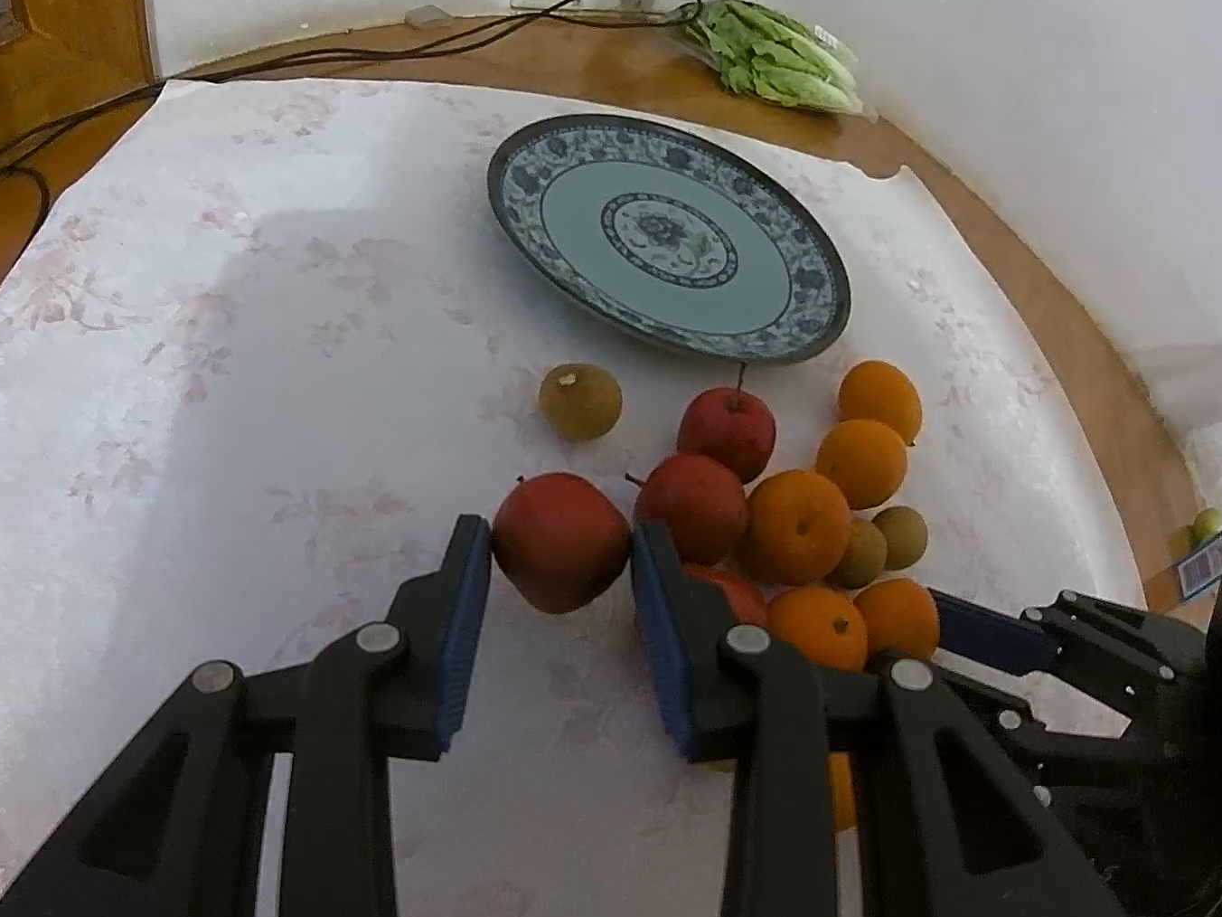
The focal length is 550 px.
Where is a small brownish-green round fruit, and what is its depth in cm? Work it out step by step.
Position in the image: (580, 399)
Opposite edges: (539, 401), (622, 401)
Apparent size = 622 - 539 = 83 px
Physical size ≈ 2.5 cm
Depth = focal length · physical size / apparent size = 550 · 2.5 / 83 = 16.6 cm
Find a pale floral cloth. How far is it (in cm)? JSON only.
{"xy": [229, 407], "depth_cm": 15.3}
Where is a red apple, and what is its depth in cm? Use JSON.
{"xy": [691, 493], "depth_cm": 14.2}
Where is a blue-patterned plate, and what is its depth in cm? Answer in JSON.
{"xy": [646, 220], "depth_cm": 25.1}
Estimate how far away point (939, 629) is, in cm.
14.0
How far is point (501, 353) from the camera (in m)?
0.190
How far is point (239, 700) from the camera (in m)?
0.062
